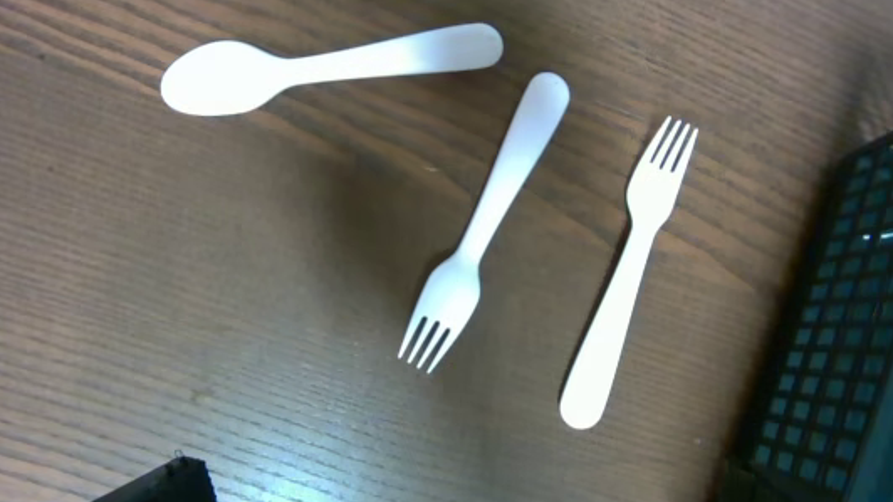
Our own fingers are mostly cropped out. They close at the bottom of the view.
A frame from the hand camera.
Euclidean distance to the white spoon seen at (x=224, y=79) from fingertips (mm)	229
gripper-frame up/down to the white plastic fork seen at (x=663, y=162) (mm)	up by 10
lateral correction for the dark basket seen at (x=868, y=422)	right
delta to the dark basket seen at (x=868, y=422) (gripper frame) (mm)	right by 158; down by 63; forward by 95
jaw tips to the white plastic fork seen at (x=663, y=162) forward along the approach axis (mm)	216
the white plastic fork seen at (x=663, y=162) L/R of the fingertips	right
